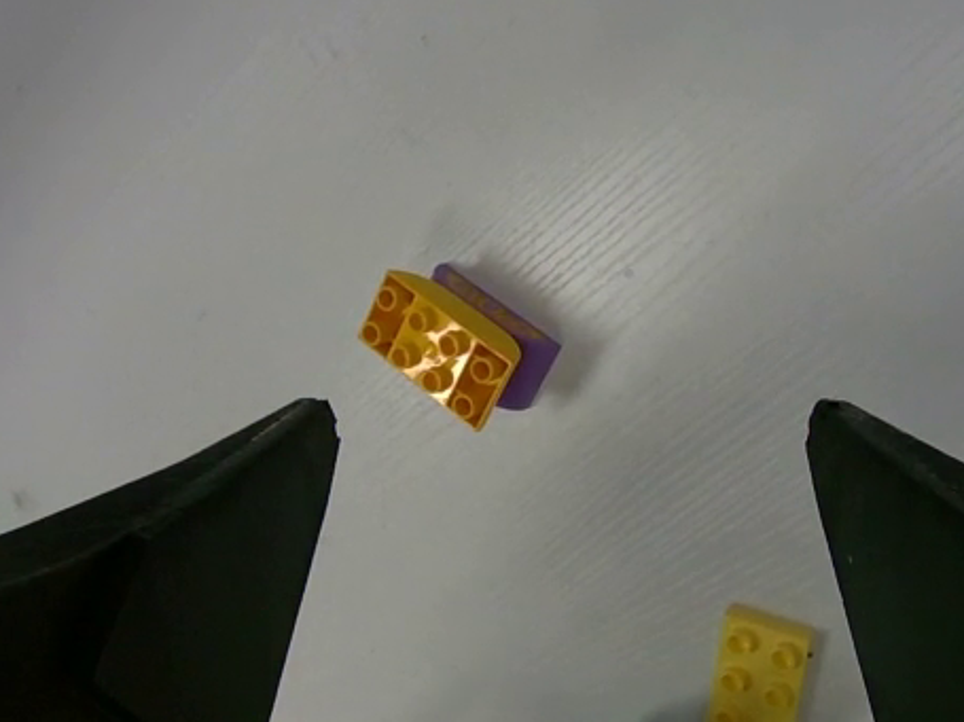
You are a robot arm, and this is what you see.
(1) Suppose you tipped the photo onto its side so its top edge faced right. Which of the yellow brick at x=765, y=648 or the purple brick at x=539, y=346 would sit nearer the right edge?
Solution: the purple brick
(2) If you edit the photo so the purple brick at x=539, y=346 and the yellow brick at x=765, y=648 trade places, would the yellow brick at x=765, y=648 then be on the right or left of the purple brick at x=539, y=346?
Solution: left
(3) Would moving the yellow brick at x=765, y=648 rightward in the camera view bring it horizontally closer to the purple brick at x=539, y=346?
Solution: no
